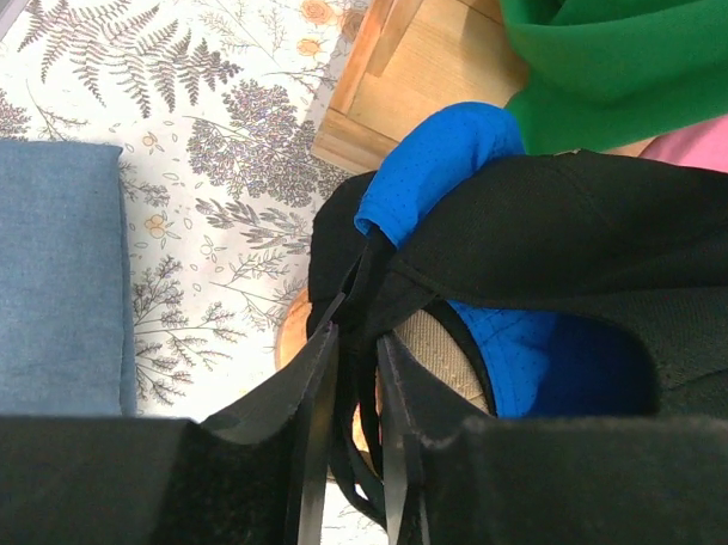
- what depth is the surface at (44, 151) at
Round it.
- 31 cm
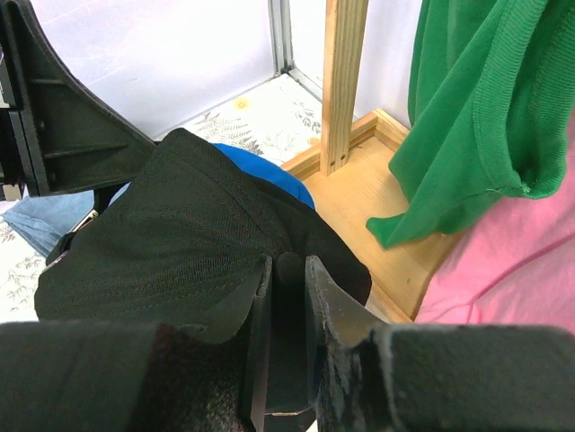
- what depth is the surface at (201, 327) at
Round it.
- 8 cm
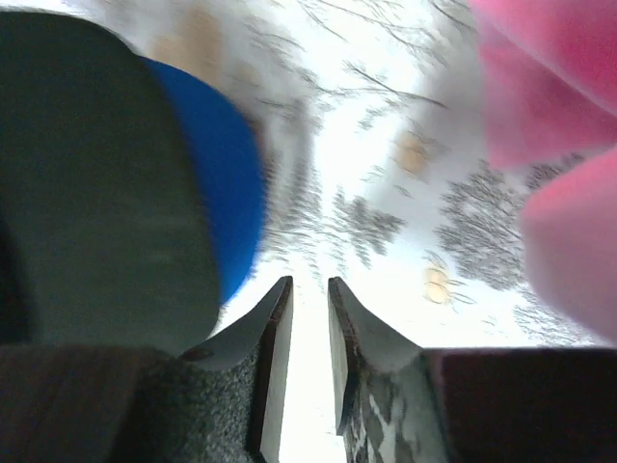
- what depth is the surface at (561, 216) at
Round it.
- 12 cm
